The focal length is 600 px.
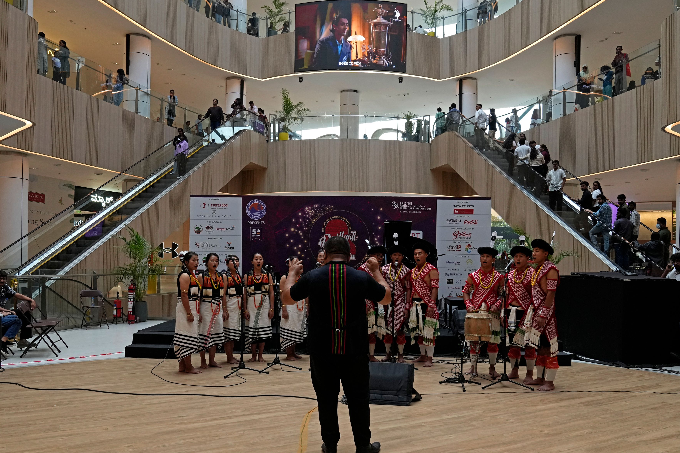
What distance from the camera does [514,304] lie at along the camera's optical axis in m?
7.35

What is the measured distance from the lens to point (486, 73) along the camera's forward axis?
23743mm

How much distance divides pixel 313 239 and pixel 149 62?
11867 millimetres

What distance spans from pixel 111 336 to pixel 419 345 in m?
5.93

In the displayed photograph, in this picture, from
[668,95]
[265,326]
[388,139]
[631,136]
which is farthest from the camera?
[388,139]

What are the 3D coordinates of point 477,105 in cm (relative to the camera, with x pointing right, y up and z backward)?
(469, 413, -2049)

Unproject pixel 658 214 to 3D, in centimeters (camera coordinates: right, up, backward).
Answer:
(1329, 50, -2500)

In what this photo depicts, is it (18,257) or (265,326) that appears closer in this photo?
(265,326)

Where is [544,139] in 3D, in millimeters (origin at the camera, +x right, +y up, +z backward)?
(6520, 2766, -19089)

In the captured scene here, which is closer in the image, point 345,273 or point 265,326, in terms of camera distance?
point 345,273

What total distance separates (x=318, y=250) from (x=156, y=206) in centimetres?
599

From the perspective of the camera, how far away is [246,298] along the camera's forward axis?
875cm

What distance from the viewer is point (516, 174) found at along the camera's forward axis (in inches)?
625

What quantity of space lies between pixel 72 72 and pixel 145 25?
4.44 m

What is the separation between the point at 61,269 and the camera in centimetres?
1202

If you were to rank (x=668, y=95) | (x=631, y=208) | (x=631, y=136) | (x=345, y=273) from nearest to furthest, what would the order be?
(x=345, y=273), (x=668, y=95), (x=631, y=208), (x=631, y=136)

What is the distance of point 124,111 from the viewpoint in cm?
1819

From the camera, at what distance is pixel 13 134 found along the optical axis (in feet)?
43.0

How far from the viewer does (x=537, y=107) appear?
19.4 meters

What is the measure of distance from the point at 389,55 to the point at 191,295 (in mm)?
17814

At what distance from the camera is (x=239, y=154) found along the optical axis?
2039 cm

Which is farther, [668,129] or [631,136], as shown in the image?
[631,136]

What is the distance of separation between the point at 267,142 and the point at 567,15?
1094cm
